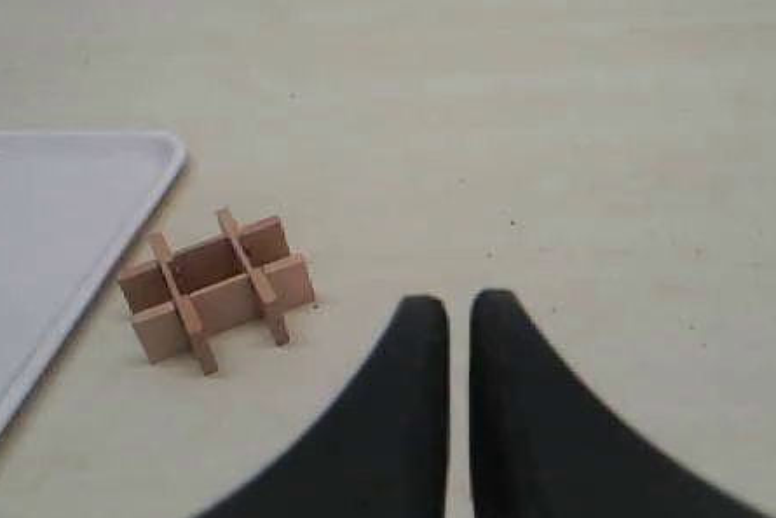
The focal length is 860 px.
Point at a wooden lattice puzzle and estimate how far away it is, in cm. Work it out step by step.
Location: (239, 276)
Edges: (131, 320), (304, 260)
Size in the image = √((304 - 131)² + (320 - 260)²) = 183 px
Actual size ≈ 7.5 cm
Depth = focal length × actual size / size in the image = 860 × 7.5 / 183 = 35.2 cm
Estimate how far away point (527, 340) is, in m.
0.100
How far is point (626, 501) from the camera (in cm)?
6.6
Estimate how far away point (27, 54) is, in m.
0.640
